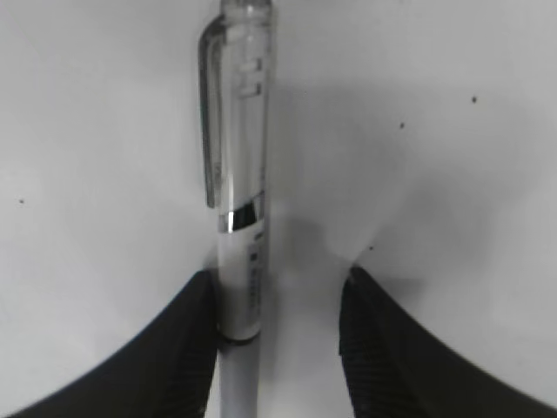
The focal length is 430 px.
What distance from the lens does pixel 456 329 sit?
12.2 cm

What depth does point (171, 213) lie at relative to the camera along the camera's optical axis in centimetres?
11.4

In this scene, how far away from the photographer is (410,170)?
106mm

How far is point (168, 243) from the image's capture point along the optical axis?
0.117 m

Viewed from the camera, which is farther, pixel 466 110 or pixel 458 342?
pixel 458 342

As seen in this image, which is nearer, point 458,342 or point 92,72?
point 92,72

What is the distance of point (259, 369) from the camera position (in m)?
0.133

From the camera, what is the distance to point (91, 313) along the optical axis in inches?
5.05

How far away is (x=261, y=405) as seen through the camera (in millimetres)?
138

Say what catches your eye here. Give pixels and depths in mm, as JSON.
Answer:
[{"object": "pen", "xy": [241, 219], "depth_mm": 102}]

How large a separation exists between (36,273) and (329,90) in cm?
9.7

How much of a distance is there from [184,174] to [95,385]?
0.179ft

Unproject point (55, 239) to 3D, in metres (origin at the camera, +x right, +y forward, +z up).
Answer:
(-0.062, 0.119, -0.013)

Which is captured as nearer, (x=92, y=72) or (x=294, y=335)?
(x=92, y=72)

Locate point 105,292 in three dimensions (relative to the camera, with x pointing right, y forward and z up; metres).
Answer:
(-0.051, 0.125, -0.029)

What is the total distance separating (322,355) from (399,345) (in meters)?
0.055

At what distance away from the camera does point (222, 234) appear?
0.346 feet

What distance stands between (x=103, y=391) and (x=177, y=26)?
0.074 m
